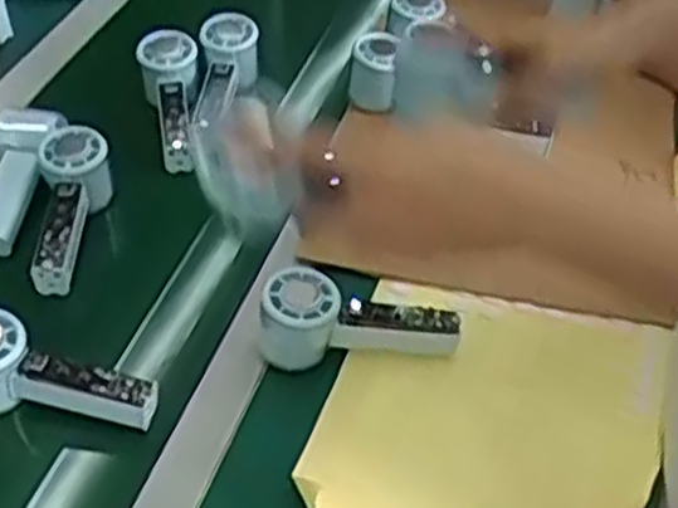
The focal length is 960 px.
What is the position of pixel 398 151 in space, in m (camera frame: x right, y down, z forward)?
(0.056, -0.097, 0.911)

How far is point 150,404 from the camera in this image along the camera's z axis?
67.3 centimetres

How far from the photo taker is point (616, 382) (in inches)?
30.41

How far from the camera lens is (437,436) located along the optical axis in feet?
2.13

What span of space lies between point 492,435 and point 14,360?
333 mm

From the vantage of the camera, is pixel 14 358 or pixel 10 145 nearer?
pixel 14 358

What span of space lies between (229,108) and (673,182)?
1.411 ft

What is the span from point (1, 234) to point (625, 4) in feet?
2.18

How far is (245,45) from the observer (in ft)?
3.02

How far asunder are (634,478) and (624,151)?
326 millimetres

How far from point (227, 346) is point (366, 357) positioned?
0.11 meters

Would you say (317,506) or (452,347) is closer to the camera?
(317,506)

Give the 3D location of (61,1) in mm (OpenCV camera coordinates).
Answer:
(-315, -285, 1091)

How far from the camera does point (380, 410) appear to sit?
655 millimetres

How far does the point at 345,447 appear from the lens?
63.7 cm

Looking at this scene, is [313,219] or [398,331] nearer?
[313,219]

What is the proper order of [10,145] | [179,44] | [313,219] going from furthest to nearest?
[179,44]
[10,145]
[313,219]

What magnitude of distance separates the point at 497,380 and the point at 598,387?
0.438ft

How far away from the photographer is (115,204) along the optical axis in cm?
85.5

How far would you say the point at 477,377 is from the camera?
2.252ft

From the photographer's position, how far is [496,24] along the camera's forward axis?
1106 millimetres

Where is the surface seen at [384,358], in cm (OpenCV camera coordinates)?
(3.3, 7.8, 71.2)

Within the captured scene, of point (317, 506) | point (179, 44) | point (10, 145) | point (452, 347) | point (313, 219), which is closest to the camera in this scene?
point (313, 219)
